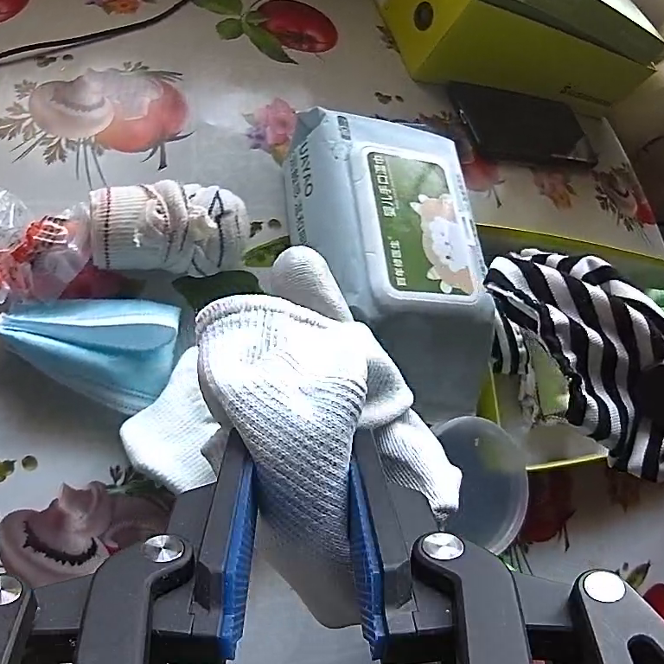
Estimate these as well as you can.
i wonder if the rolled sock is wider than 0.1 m no
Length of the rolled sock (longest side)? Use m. 0.079 m
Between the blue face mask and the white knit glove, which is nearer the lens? the white knit glove
